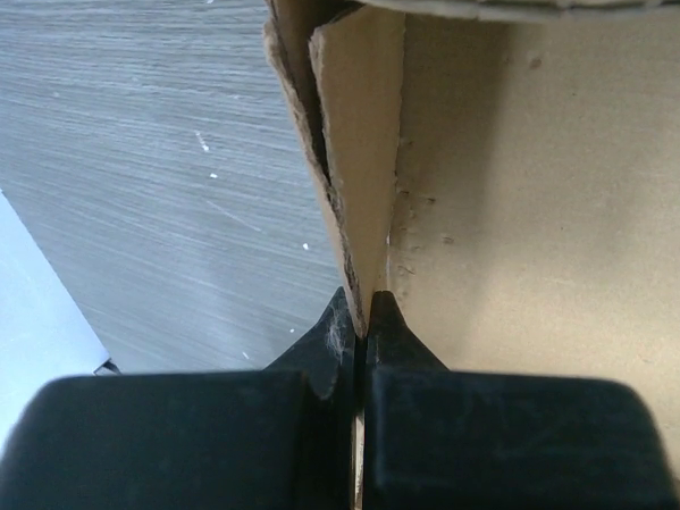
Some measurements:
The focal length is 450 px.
Is the paper box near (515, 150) on the gripper's line, within 4 cm?
Answer:
No.
Find the depth of the paper box. I need it in cm. Tell me briefly.
Answer:
The depth is 13.5 cm.
